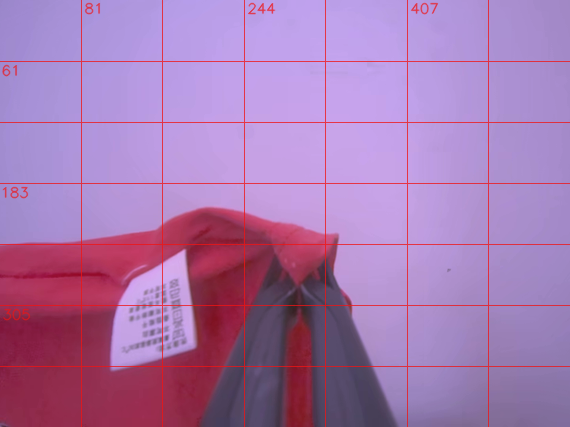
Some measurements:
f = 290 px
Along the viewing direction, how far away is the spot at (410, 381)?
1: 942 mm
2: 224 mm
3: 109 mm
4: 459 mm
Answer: 4
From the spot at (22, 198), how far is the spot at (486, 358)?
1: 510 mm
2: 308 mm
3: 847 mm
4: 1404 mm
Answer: 3
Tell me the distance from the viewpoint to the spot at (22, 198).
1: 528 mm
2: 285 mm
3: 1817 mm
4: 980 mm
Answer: 1
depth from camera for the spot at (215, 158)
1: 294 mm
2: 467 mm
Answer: 2
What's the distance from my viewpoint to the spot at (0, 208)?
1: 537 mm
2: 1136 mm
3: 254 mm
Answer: 1
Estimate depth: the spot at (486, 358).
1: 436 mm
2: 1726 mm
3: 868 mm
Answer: 1
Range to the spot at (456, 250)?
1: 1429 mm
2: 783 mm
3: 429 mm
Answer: 3
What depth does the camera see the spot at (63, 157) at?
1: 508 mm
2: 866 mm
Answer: 1
